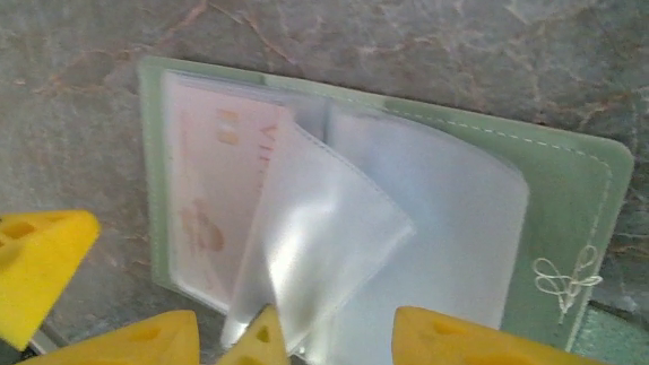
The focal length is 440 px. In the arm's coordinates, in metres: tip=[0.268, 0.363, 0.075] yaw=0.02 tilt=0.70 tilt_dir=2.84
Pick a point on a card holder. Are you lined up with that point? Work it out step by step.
Card holder: at (581, 188)
Spot straight below the gripper: (390, 252)
Gap right in the picture ≈ 0.043 m
Gap up in the picture ≈ 0.026 m
Picture right, in the arm's axes = (cos(yaw), sin(yaw)) = (cos(0.02), sin(0.02)) = (1.000, 0.020)
Picture up, in the arm's axes = (-sin(yaw), cos(yaw)) = (-0.020, 1.000)
Move = gap right × picture right + gap up × picture up = 0.043 × (1.000, 0.020) + 0.026 × (-0.020, 1.000) = (0.042, 0.027) m
Target = tip + move = (0.268, 0.363) + (0.042, 0.027) = (0.310, 0.390) m
Length of the move = √(0.042² + 0.027²) = 0.050 m
Lined up (within 0.02 m)? 0.050 ≥ 0.02, so no
